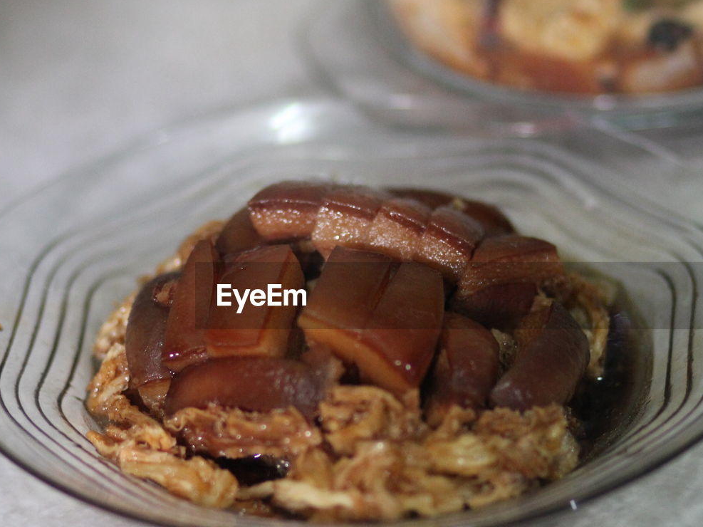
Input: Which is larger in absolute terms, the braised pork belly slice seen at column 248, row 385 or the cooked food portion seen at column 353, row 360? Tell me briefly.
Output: The cooked food portion, at its longest.
